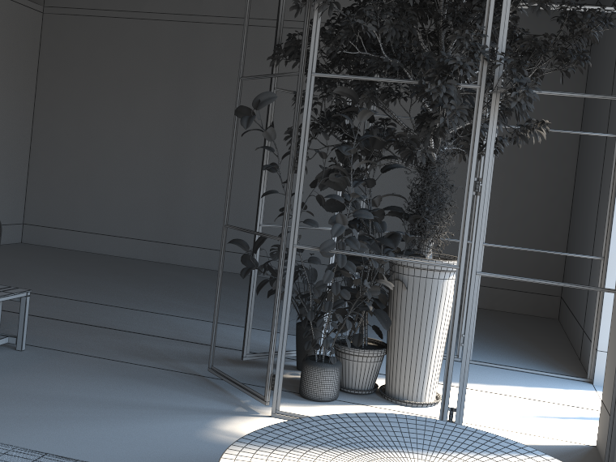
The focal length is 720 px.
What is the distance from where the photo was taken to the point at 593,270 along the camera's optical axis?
23.5ft

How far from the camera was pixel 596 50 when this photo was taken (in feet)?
29.1

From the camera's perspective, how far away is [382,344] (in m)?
5.65

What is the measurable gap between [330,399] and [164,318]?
2.72 meters

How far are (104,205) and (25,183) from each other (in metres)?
1.44

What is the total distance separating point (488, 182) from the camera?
4365 mm

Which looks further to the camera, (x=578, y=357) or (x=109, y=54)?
(x=109, y=54)

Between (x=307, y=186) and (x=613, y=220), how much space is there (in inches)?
203

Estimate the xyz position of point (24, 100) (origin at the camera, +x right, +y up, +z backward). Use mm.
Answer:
(-4523, 2094, -11523)

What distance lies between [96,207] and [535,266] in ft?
22.3

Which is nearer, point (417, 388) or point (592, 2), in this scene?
point (417, 388)

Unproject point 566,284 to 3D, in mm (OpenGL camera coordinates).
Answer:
(1549, -317, -4276)

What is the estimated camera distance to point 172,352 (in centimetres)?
611

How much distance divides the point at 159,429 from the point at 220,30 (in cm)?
783

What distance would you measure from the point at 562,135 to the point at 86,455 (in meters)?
7.88

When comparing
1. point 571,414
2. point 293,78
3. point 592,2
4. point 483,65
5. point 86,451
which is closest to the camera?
point 86,451

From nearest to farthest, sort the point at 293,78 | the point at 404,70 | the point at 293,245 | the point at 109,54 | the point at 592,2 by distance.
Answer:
1. the point at 293,245
2. the point at 404,70
3. the point at 592,2
4. the point at 293,78
5. the point at 109,54

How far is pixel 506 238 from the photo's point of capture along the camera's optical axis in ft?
32.8

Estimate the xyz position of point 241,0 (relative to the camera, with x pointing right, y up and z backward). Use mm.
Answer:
(-1016, 3502, -10807)

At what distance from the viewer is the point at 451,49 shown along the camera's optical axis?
5356 mm

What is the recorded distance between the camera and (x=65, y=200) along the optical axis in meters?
11.7

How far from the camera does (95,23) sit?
450 inches
